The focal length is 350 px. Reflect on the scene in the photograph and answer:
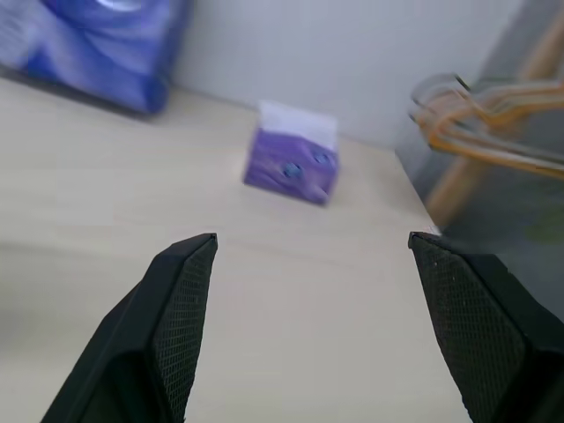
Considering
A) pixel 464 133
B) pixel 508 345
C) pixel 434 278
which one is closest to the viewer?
pixel 508 345

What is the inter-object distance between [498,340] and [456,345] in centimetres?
1.5

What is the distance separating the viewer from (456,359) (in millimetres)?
78

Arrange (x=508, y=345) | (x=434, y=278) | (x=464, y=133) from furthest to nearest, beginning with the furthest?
1. (x=464, y=133)
2. (x=434, y=278)
3. (x=508, y=345)

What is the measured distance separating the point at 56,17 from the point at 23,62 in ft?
0.250

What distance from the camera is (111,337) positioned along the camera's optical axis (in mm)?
61

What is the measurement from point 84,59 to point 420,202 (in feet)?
1.893

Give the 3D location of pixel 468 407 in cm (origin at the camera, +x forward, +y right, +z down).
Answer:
(7.3, 4.0, 4.1)

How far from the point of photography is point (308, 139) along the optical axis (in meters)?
0.477

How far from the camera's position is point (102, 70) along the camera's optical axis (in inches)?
18.59

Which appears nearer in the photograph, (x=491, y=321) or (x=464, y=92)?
(x=491, y=321)

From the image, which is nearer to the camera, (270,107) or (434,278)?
(434,278)

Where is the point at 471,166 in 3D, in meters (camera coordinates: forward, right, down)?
(0.549, 0.306, -0.072)

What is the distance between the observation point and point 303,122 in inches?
19.45

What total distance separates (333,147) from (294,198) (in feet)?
0.295

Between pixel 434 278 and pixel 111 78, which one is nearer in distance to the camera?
pixel 434 278

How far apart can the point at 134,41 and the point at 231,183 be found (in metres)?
0.238

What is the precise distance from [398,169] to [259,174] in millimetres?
365

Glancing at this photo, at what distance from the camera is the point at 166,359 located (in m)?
0.064

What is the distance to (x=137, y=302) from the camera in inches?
2.62

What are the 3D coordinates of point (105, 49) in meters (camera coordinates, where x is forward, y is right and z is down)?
(0.468, -0.237, -0.222)

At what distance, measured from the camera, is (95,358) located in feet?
0.192

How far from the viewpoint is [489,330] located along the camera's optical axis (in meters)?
0.067
